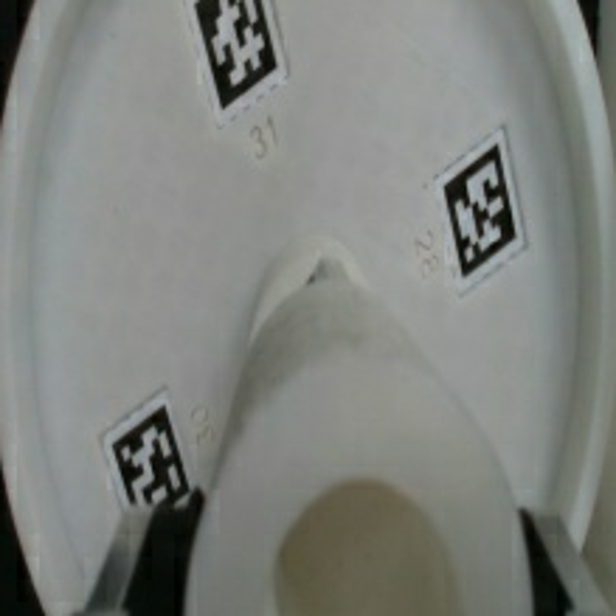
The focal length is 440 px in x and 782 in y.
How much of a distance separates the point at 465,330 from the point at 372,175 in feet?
0.153

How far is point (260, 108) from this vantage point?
0.482ft

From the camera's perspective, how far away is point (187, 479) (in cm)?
16.0

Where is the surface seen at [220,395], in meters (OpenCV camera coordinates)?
(-0.031, 0.017, 0.157)

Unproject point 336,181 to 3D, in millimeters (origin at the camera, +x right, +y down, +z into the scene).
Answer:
(10, -24, 151)

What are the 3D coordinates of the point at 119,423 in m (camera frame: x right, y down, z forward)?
(-0.065, 0.023, 0.156)

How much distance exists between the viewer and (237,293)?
15.3 cm

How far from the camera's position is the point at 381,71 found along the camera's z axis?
0.486 ft

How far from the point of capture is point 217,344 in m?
0.155

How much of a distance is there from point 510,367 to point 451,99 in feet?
0.194

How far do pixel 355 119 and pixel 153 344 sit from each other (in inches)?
3.21

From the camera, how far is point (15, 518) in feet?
0.479

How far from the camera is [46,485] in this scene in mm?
151

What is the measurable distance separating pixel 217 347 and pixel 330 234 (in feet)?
0.147

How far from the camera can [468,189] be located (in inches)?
6.08

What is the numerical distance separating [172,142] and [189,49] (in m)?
0.018

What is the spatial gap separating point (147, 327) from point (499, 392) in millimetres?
126

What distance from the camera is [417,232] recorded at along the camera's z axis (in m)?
0.155
